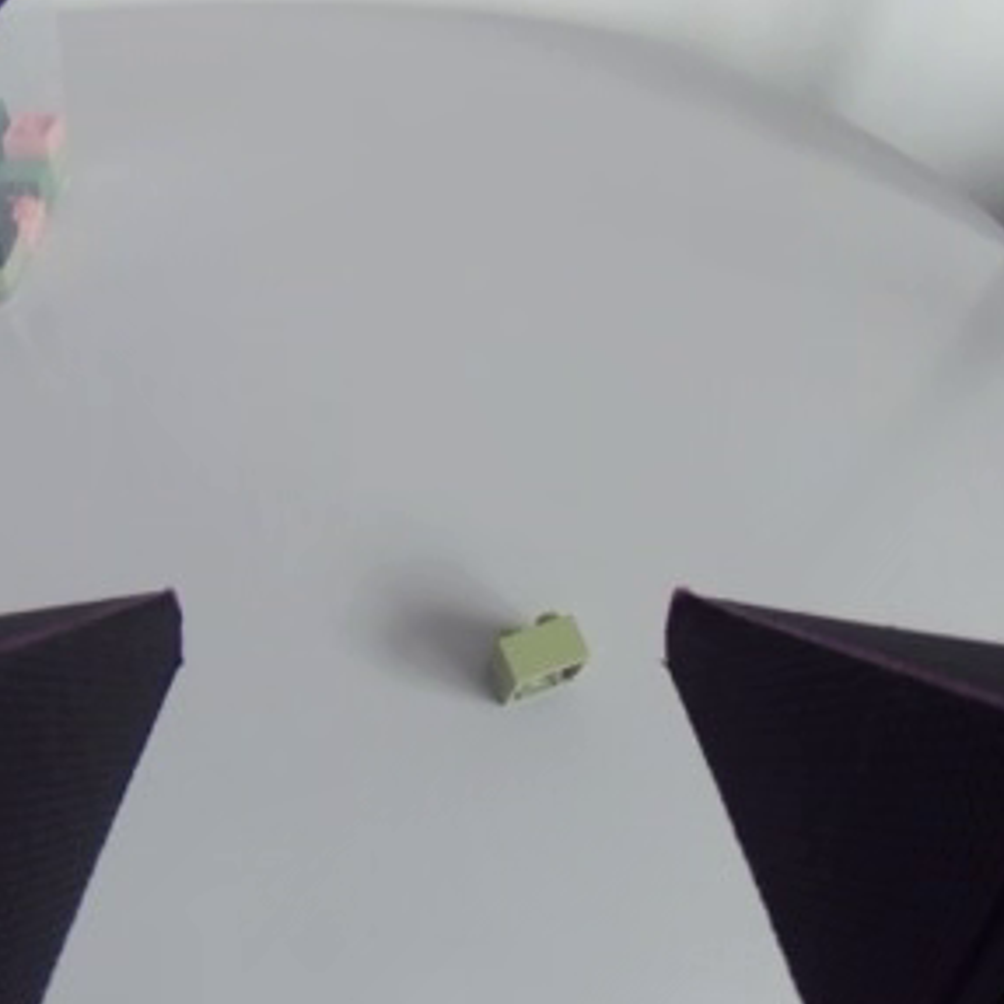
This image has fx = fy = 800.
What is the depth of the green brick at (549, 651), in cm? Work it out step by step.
Real size ≈ 3.5 cm
Endpoints: (494, 677), (580, 637)
Apparent size = √((580 − 494)² + (677 − 637)²) = 95 px
Depth = focal length × real size / apparent size = 800 × 3.5 / 95 = 29.5 cm
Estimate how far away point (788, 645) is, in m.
0.074
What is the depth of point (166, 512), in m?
0.338
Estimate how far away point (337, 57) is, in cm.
57.2
